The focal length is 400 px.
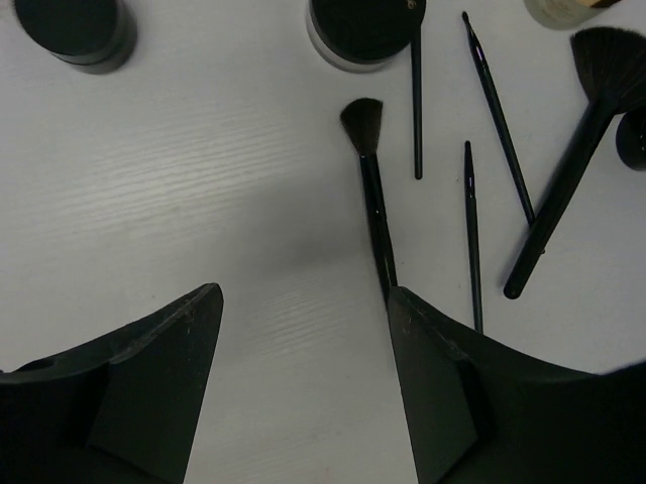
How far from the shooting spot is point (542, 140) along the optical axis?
0.823 feet

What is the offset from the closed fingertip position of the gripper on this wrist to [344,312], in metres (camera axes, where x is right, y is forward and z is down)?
(0.021, 0.098, 0.023)

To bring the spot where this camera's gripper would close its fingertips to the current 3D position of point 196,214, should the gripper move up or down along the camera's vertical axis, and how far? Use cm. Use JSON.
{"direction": "up", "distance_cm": 3.7}

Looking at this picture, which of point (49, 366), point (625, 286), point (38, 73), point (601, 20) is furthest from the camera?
point (625, 286)

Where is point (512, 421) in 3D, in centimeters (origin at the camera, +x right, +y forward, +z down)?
(2.7, 5.5, 2.4)

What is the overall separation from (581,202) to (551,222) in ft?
0.113

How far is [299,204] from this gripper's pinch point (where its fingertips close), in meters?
0.095

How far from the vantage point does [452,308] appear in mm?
258

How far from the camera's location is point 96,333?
0.227 meters

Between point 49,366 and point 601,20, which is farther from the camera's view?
point 601,20

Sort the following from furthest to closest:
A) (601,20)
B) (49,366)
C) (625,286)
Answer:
(625,286) > (601,20) > (49,366)

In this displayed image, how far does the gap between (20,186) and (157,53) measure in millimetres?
102

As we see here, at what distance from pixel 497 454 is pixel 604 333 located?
28.0cm

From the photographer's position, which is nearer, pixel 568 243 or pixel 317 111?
pixel 317 111

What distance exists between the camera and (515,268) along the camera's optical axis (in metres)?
0.252

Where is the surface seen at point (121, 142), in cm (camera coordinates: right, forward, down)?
(-10.8, 21.4, -5.8)

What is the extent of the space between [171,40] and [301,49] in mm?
70

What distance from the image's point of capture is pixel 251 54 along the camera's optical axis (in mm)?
217

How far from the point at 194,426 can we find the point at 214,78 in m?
0.178

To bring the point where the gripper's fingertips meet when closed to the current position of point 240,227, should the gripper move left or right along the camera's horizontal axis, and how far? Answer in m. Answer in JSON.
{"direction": "left", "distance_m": 0.040}

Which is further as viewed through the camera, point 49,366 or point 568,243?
point 568,243

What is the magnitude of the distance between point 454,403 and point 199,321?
0.081 m

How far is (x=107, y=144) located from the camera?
0.699 ft

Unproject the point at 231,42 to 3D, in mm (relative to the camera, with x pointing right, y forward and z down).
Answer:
(-48, 215, -113)

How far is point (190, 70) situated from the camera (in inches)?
8.41

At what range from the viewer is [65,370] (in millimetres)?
68

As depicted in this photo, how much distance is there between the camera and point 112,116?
0.693 feet
